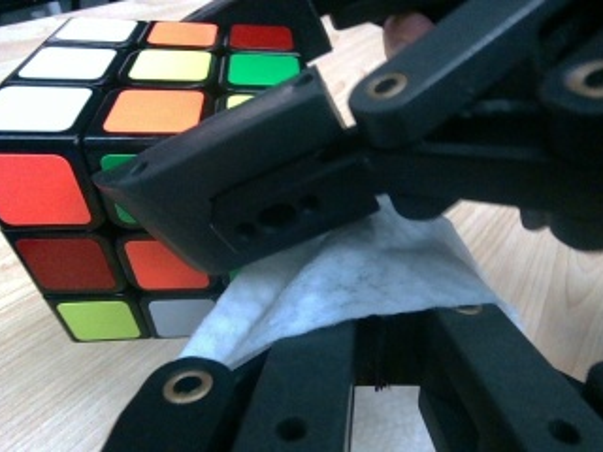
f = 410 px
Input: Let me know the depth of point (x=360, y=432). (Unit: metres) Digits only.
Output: 0.157
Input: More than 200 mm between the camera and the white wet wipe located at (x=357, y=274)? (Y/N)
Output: N
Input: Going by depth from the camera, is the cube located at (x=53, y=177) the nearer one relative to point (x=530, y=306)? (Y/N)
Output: Y
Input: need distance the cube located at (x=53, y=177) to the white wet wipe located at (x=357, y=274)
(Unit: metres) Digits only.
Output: 0.056
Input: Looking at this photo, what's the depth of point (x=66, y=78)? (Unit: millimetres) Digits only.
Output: 67
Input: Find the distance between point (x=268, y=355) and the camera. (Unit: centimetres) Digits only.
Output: 7.7
